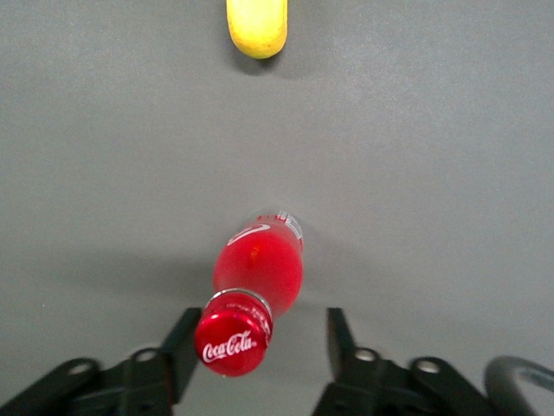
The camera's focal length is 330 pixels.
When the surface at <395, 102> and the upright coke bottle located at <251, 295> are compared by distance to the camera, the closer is the upright coke bottle located at <251, 295>.
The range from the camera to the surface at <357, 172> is 11.4 in.
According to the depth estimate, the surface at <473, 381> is 12.2 in from the camera.
